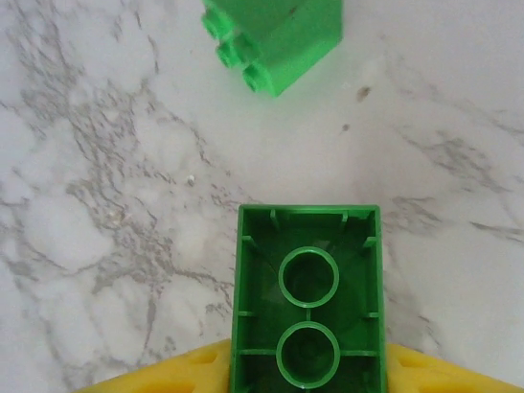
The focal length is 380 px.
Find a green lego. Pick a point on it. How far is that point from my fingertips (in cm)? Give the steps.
Where the fingertips would meet: at (308, 362), depth: about 9.3 cm
Green lego: at (273, 29), depth: about 11.9 cm
Forward = object depth - fingertip depth = 11.9 - 9.3 = 2.6 cm
Right of the fingertips: about -1.1 cm
Down from the fingertips: about -9.6 cm
Total distance = sqrt(forward^2 + right^2 + down^2) = sqrt(2.6^2 + (-1.1)^2 + (-9.6)^2) = 10.0 cm
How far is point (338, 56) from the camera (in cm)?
15.1
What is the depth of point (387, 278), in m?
0.126
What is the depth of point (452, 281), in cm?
12.4
